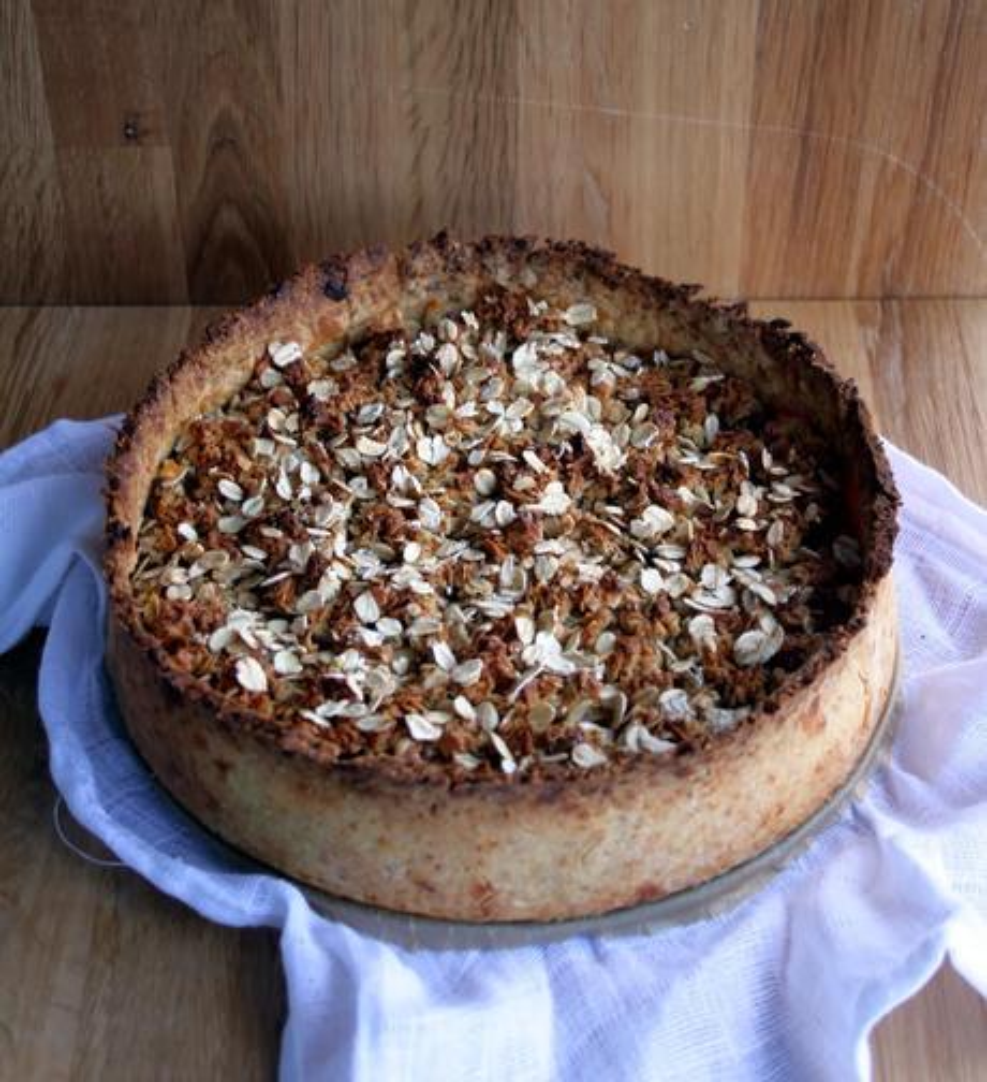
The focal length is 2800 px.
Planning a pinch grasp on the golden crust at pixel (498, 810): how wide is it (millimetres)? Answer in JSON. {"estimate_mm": 222}
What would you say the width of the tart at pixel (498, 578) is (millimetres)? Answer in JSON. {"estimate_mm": 237}
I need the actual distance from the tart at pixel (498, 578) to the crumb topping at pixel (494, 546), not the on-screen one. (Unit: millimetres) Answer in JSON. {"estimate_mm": 12}
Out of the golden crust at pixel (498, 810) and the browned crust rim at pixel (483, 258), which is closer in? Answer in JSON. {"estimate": "golden crust"}
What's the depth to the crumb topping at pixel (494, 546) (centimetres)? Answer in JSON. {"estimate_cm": 85.4}
